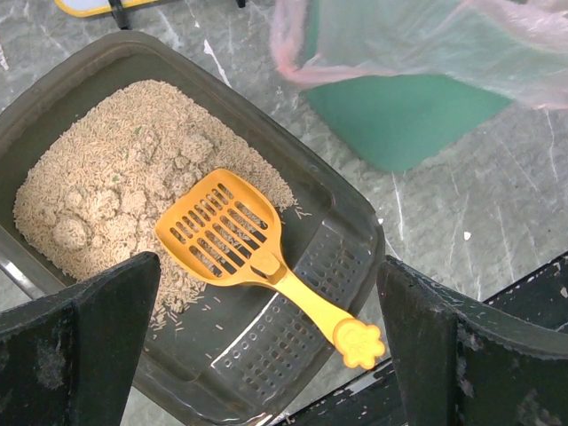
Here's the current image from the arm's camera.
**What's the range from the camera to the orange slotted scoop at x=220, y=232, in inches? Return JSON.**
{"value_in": 15.8}

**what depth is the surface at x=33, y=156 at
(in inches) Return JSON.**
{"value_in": 14.6}

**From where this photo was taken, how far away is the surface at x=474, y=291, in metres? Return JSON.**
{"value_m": 0.434}

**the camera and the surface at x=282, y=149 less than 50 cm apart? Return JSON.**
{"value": true}

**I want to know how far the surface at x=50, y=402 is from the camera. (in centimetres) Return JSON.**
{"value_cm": 8.0}

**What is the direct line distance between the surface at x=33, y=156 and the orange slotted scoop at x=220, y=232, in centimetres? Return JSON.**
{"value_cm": 19.7}

